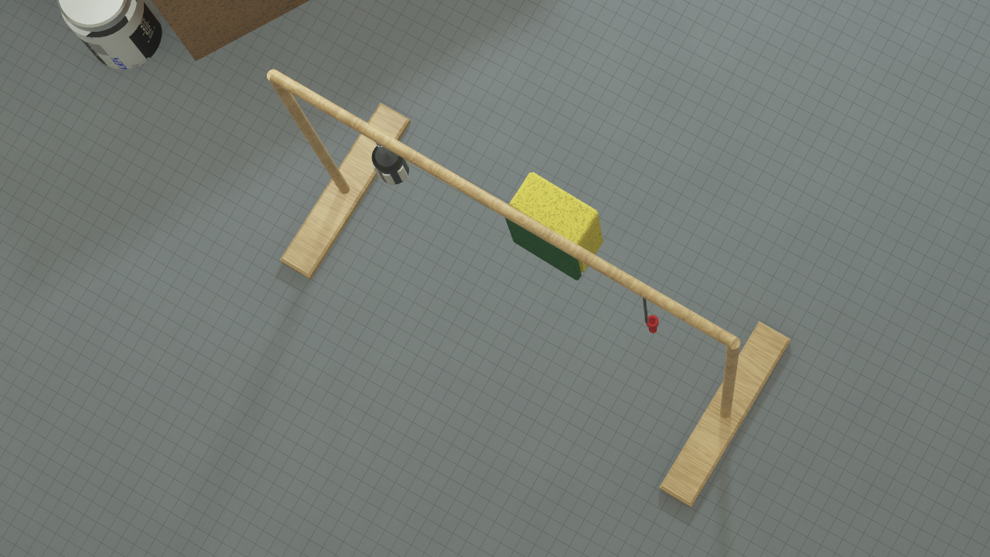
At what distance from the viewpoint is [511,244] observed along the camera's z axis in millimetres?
1777

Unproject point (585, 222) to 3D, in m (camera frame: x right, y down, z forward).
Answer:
(0.062, -0.038, 1.447)

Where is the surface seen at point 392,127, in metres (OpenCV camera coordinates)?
(-0.087, -0.129, 1.795)

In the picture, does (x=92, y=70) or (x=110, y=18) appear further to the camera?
(x=92, y=70)

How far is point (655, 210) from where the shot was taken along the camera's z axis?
5.813ft

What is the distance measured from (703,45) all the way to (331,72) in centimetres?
32.0

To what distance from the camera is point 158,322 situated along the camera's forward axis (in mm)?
1790

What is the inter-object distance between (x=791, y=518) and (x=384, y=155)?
0.468 m

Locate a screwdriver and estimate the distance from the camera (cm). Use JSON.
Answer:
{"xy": [390, 165], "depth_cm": 152.5}

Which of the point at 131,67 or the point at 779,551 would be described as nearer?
the point at 779,551

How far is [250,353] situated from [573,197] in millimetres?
432

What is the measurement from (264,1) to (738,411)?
0.528 metres

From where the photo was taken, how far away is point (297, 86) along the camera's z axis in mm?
1471

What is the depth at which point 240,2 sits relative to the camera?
5.812 ft

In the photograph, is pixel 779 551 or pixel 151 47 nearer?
pixel 779 551

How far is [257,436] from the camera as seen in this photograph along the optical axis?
1762 millimetres

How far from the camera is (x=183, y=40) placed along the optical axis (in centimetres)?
178.5

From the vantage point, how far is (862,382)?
172.6 cm
